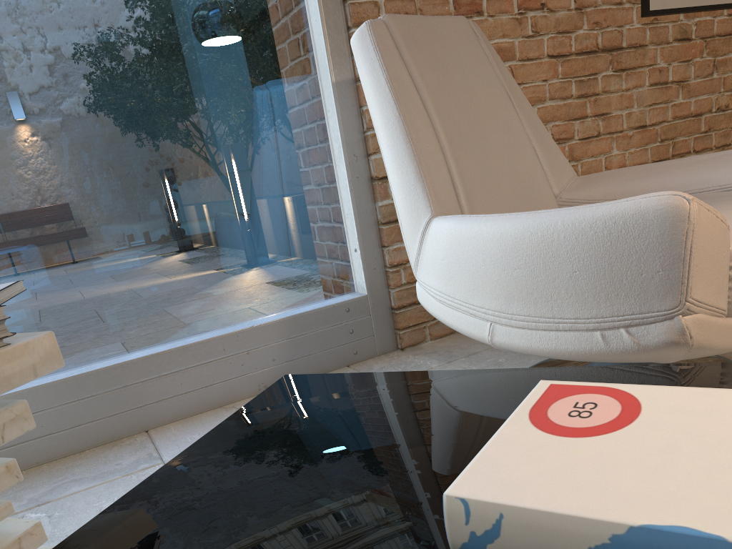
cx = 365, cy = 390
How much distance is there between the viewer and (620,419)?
57 cm

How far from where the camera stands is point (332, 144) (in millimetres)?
2035

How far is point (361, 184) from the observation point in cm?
205

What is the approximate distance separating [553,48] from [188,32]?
128 cm

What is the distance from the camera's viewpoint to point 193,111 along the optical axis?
1820 mm

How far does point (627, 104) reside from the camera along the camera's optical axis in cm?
245

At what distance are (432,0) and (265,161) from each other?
74 cm

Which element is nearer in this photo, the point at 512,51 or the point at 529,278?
the point at 529,278

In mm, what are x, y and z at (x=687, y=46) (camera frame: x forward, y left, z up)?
(2522, -1301, 1395)

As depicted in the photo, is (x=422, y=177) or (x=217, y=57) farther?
(x=217, y=57)

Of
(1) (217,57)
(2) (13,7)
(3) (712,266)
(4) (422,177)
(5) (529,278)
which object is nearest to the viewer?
(3) (712,266)

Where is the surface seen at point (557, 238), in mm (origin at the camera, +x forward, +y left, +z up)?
(1073, -330, 262)

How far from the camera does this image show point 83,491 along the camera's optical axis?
1.58 metres

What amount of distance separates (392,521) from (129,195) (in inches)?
61.6

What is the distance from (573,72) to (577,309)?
1.64 m

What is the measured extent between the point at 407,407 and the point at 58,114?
1435mm

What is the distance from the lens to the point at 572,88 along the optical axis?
2309 millimetres

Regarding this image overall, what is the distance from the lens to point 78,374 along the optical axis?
1.78 meters

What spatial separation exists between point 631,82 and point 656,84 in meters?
0.14

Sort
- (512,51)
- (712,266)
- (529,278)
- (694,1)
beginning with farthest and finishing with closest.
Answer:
(694,1)
(512,51)
(529,278)
(712,266)

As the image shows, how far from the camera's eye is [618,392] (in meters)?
0.62

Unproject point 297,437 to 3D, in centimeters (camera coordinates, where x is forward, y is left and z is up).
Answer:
(80, 9, -6)

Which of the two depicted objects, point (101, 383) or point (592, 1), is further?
point (592, 1)
